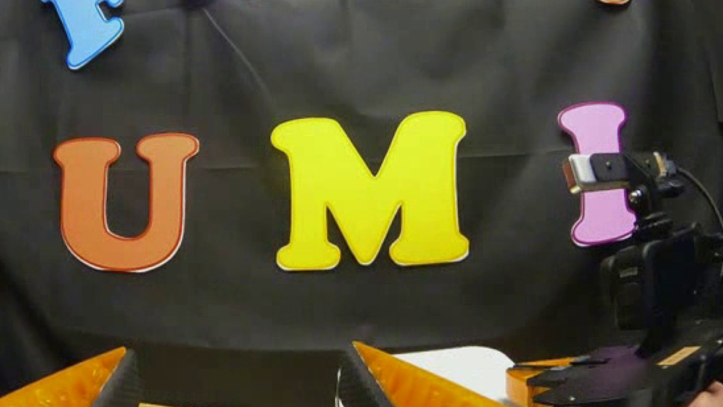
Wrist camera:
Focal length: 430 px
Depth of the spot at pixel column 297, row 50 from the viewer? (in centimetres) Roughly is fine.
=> 70
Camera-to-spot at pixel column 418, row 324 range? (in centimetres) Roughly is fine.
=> 69
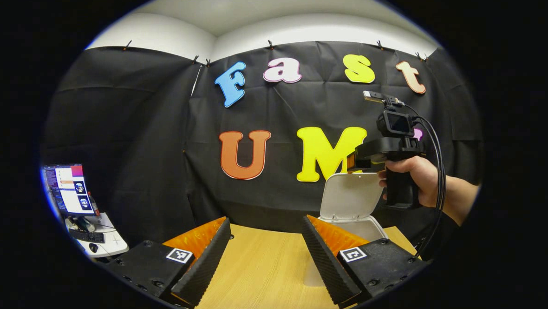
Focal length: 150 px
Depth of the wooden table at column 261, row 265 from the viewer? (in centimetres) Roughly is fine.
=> 45
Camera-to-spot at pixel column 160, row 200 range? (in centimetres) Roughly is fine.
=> 63
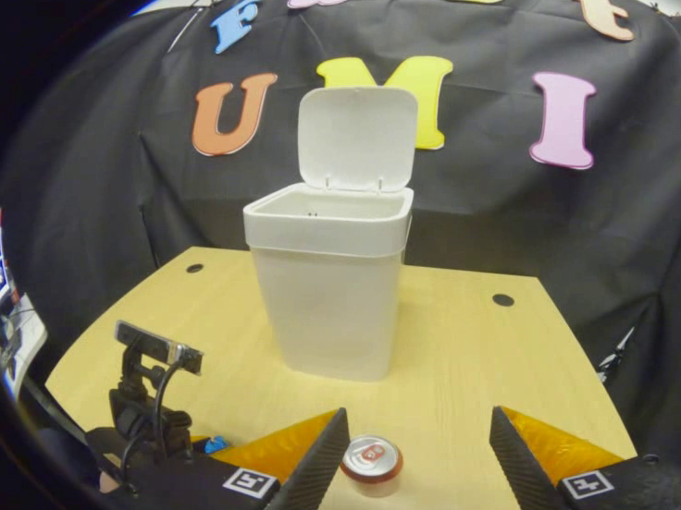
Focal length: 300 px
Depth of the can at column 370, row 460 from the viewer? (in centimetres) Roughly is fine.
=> 21
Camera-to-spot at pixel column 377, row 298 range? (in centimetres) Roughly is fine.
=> 35
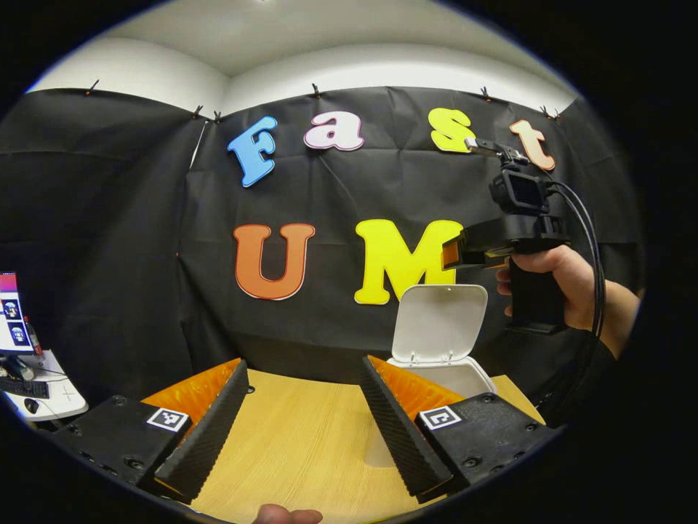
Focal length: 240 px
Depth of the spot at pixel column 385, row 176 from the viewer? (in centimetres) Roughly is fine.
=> 71
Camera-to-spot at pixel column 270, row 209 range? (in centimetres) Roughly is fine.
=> 73
